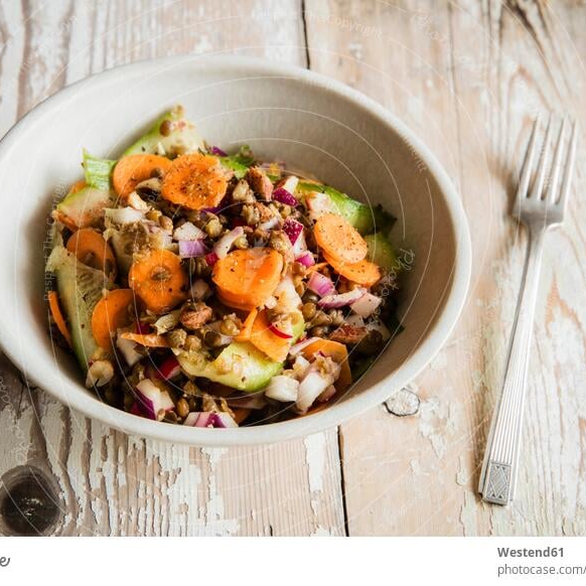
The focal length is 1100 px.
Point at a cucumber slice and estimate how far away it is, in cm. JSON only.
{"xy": [238, 364], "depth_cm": 41.9}
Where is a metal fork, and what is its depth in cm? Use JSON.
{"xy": [517, 364], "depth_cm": 49.3}
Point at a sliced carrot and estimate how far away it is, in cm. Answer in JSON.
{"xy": [194, 181], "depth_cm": 44.9}
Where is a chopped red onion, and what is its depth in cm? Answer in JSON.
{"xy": [209, 420], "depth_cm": 42.3}
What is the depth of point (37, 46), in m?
0.57
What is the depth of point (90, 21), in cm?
58.5
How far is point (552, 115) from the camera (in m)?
0.58
